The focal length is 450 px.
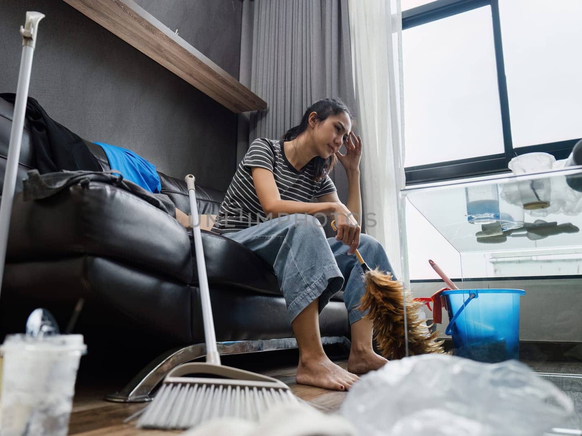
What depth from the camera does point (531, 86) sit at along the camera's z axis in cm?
253

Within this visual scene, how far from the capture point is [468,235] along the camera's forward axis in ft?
3.68

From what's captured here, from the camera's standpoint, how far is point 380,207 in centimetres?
251

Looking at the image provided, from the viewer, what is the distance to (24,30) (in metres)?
0.94

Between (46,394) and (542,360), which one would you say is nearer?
(46,394)

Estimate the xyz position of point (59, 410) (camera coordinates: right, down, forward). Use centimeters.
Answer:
(-24, 20, 46)

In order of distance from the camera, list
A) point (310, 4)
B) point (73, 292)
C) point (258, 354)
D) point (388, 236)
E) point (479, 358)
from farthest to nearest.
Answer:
1. point (310, 4)
2. point (388, 236)
3. point (258, 354)
4. point (479, 358)
5. point (73, 292)

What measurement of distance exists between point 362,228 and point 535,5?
162 cm

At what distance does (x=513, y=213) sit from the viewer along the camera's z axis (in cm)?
100

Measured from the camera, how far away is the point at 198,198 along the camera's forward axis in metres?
2.14

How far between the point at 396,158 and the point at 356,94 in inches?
19.1

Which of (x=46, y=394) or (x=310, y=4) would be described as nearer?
(x=46, y=394)

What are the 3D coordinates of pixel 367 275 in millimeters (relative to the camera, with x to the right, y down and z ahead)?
(215, 162, 1267)

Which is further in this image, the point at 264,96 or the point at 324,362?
the point at 264,96

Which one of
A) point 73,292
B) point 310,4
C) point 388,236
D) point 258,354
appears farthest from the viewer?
point 310,4

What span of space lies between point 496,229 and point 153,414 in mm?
851

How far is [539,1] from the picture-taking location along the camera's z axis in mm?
2597

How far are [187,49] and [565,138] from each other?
79.5 inches

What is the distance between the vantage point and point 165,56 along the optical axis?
2285 mm

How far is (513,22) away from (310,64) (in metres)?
1.20

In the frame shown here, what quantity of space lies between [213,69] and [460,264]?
178cm

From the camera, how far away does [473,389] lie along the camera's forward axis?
1.49ft

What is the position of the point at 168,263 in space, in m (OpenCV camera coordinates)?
(-0.27, 0.10, 0.97)
